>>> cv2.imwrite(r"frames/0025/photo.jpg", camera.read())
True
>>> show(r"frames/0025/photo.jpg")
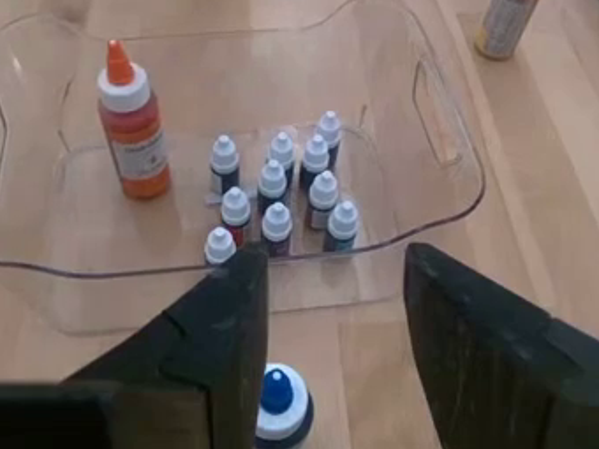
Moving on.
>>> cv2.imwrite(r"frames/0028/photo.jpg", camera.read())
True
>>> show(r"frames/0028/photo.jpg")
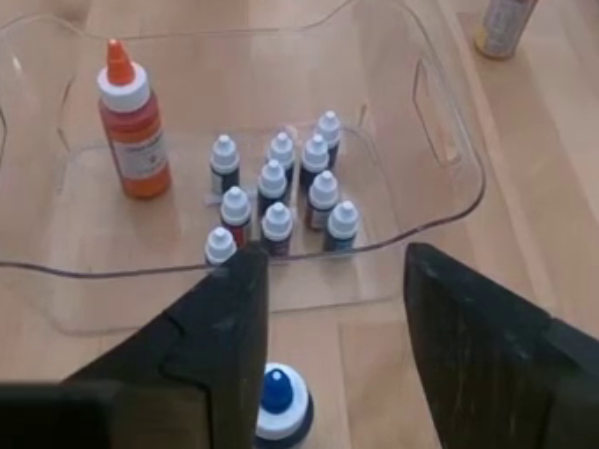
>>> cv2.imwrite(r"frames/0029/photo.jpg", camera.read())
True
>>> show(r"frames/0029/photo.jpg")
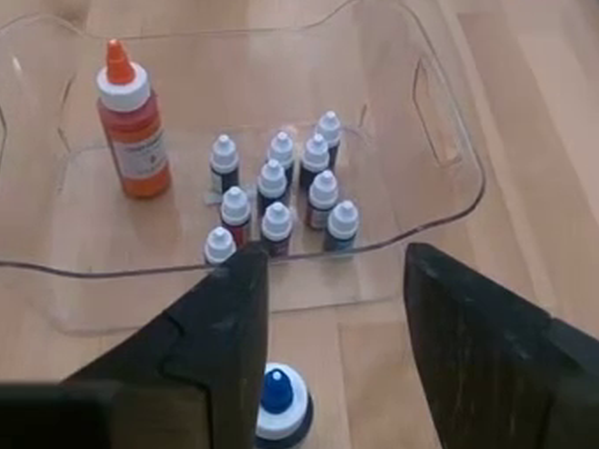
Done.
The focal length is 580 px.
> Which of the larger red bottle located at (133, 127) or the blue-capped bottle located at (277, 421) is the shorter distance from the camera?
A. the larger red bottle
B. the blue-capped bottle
B
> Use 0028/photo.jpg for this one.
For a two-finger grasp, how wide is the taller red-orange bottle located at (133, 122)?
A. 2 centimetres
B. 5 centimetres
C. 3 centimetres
C
